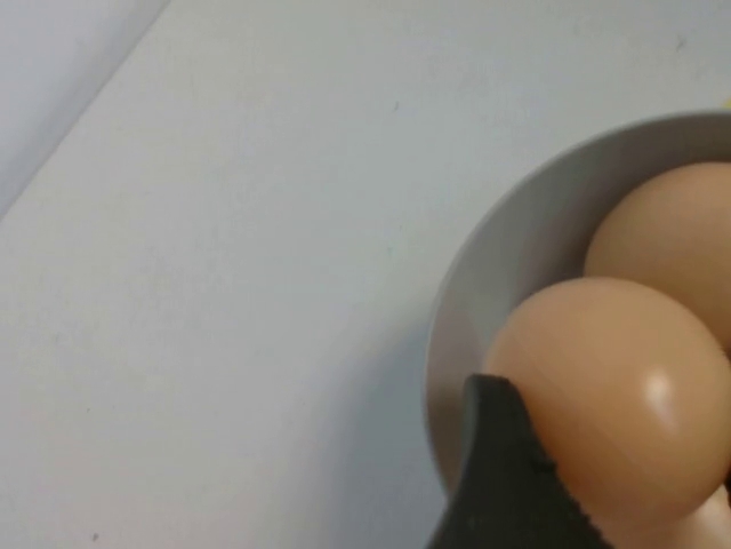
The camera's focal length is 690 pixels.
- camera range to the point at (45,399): 0.293 m
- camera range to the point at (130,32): 0.357 m
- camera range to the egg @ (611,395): 0.119 m
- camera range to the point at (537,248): 0.178 m
